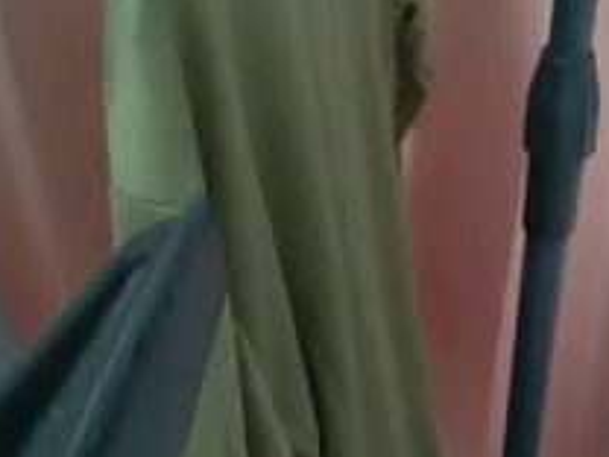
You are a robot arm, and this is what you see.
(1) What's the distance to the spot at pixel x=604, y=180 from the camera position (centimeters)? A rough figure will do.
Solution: 71 centimeters
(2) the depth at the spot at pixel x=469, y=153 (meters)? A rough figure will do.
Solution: 0.71 meters
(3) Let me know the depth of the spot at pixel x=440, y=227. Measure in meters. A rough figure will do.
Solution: 0.75 meters
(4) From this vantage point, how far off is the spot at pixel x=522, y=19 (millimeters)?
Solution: 640 millimeters
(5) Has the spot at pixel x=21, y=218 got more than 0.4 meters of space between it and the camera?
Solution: Yes
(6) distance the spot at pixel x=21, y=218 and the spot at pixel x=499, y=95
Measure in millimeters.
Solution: 389 millimeters
